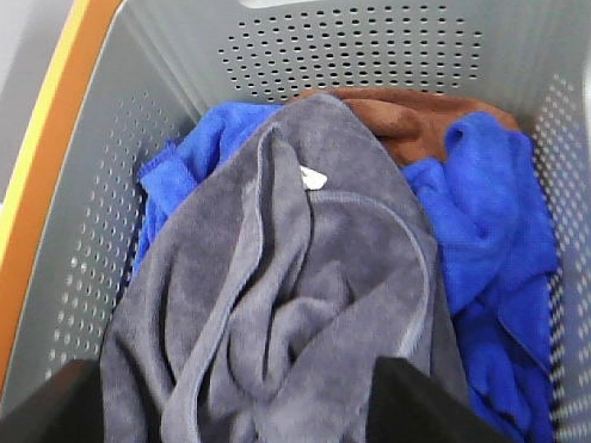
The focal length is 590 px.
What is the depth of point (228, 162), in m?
0.363
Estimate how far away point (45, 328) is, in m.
0.310
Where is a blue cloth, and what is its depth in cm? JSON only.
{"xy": [499, 225], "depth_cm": 31.7}
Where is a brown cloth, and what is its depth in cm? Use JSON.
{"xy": [416, 111], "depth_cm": 40.4}
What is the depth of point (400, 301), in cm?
28.1
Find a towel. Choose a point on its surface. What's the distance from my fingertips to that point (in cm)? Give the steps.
Where the fingertips would meet: at (233, 400), depth ~ 12.1 cm
Towel: at (332, 248), depth ~ 32.0 cm
Ahead = object depth - fingertip depth = 32.0 - 12.1 = 19.9 cm
Right of the fingertips ~ 5.3 cm
Down from the fingertips ~ -3.0 cm
Straight-line distance = sqrt(ahead**2 + right**2 + down**2) = sqrt(19.9**2 + 5.3**2 + (-3.0)**2) = 20.8 cm
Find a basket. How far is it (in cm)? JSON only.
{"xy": [356, 45], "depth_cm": 38.4}
